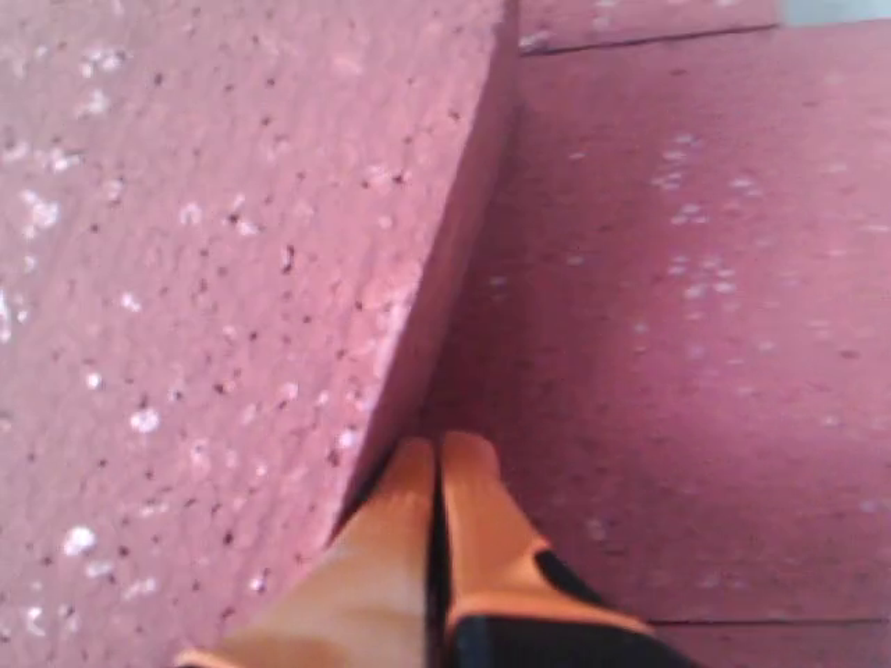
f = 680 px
how far to the flat brick at <681, 279> from the fingertips
[millimeters]
65 mm
